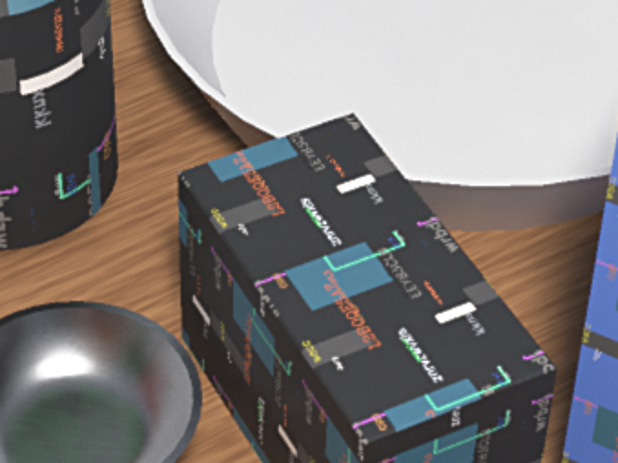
Q1. If I'm looking through this camera, how far away is the box located at <354, 343>? In centimeters, please. Round it. Answer in a sentence.
A1. That's 61 centimetres.

Q2. If I'm looking through this camera, how far away is the surface at <587, 221>? In centimeters, please. Round it. Answer in a sentence.
A2. That's 76 centimetres.

Q3. If I'm looking through this camera, how far away is the bowl located at <68, 405>? In centimeters, please. Round it. Answer in a sentence.
A3. That's 69 centimetres.

